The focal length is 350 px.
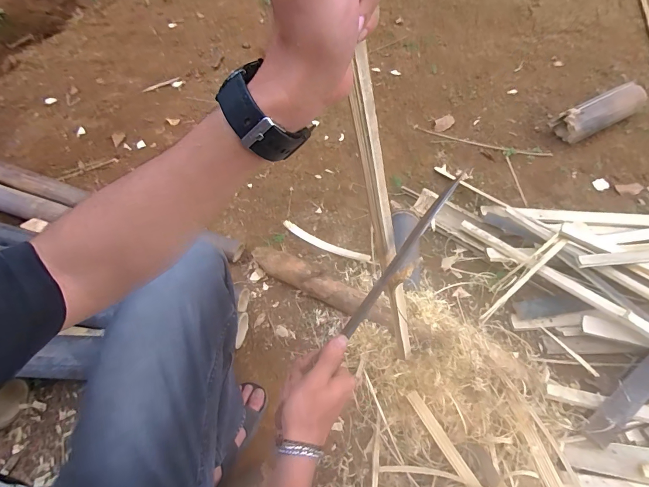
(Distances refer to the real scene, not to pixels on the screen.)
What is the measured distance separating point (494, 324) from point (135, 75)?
1.548 meters

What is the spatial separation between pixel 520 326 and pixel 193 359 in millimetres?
754

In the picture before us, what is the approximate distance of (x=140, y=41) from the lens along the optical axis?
1576mm

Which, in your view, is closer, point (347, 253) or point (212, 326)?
point (212, 326)

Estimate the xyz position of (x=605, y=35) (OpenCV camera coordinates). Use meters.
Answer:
(1.181, -0.873, 1.492)

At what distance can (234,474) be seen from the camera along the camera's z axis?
2.174ft

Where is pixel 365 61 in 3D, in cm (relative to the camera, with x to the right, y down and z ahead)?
(2.8, -12.4, 24.1)

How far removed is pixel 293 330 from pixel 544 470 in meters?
0.550

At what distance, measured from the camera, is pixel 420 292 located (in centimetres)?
85.9

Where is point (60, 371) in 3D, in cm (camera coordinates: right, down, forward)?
(-48.7, 23.7, 65.4)

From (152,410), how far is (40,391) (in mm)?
521

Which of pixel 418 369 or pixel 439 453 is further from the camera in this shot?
pixel 418 369

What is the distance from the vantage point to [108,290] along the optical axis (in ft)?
0.978

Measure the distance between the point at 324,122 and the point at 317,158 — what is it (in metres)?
0.190

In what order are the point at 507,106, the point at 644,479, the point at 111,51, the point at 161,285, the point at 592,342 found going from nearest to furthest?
the point at 161,285
the point at 644,479
the point at 592,342
the point at 507,106
the point at 111,51

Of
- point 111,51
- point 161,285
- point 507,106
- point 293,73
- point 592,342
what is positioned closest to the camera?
point 293,73

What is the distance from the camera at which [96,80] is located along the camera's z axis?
1.406 meters

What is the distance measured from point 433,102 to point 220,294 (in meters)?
1.204

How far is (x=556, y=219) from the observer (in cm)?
101.8

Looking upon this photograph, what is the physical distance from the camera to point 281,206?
1056mm

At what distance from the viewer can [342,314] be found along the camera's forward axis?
33.63 inches

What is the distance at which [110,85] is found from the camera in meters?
1.405
